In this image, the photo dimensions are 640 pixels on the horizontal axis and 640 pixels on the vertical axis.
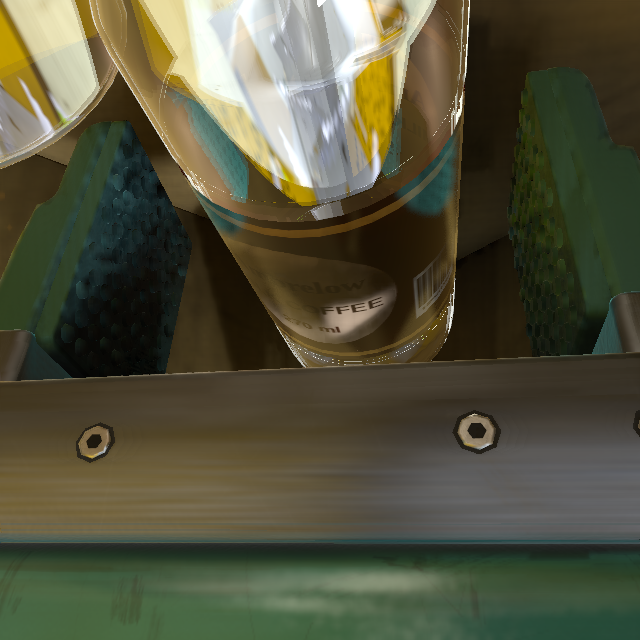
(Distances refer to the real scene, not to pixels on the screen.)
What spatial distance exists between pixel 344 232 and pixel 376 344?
50mm

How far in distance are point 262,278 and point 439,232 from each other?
0.119 ft

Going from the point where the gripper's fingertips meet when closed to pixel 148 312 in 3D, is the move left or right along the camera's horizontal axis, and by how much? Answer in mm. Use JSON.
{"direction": "left", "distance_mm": 37}

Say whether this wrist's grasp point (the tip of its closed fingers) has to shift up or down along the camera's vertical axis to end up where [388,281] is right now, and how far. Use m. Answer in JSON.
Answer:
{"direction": "down", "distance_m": 0.024}

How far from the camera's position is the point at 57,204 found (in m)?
0.106

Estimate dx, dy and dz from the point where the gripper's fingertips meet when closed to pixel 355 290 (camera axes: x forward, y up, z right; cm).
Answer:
(-1.0, -2.6, 0.4)

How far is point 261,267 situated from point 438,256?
37 millimetres

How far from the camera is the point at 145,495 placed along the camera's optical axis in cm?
6.5

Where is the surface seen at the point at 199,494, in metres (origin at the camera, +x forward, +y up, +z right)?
(0.064, -0.019, -0.013)

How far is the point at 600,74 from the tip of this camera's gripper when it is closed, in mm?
64

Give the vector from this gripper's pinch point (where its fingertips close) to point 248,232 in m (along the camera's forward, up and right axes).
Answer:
(-0.025, -0.017, -0.015)

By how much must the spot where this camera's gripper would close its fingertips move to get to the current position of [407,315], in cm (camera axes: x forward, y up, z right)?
(0.8, -3.1, 1.7)

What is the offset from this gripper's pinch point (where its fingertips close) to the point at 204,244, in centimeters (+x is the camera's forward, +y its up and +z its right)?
(5.4, -0.9, -3.8)

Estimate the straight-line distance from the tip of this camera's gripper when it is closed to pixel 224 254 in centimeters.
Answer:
6.7

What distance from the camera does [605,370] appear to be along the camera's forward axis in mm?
64

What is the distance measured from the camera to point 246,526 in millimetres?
61

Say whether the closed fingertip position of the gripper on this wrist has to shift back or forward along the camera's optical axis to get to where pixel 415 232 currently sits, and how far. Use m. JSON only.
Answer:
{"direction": "back", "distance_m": 0.019}

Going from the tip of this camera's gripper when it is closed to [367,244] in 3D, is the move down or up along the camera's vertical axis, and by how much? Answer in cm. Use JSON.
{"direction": "down", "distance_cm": 1.9}

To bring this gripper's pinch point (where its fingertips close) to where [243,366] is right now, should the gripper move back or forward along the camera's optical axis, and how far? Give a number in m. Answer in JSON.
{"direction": "forward", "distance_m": 0.048}

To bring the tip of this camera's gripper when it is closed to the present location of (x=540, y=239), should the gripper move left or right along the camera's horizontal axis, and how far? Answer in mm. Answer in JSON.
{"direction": "right", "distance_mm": 34}
